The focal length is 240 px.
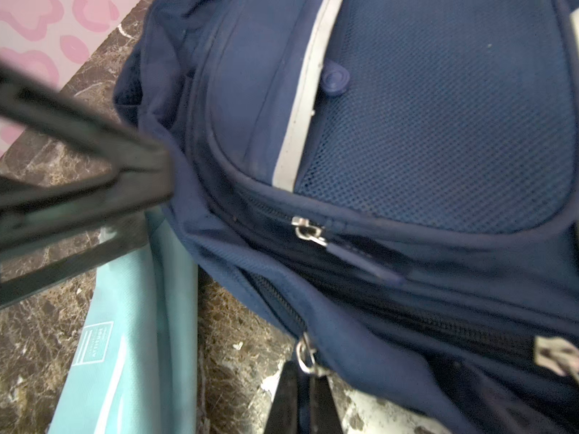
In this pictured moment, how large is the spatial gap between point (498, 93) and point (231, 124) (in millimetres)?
110

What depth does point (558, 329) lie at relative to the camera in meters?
0.08

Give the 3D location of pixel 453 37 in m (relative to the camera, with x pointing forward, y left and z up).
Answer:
(0.104, -0.073, 0.074)

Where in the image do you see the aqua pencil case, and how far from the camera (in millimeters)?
[121, 338], 136 millimeters

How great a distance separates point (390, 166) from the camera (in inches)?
3.56

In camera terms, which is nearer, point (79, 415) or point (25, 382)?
point (79, 415)

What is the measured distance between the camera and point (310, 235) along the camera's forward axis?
0.10m

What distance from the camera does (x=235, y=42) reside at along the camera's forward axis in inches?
5.01

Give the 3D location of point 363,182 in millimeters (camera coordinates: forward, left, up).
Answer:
(91, -28, 12)

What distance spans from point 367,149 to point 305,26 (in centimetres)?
6.7

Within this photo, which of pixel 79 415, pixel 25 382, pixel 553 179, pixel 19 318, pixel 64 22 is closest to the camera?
pixel 553 179

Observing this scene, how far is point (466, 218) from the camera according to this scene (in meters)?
0.08

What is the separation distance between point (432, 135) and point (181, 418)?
18.6 centimetres

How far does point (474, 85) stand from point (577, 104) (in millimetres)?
32

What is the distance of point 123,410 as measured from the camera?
12.7cm

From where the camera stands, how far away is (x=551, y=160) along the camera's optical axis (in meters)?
0.08

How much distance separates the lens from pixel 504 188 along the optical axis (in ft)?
0.26

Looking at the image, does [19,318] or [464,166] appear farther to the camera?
[19,318]
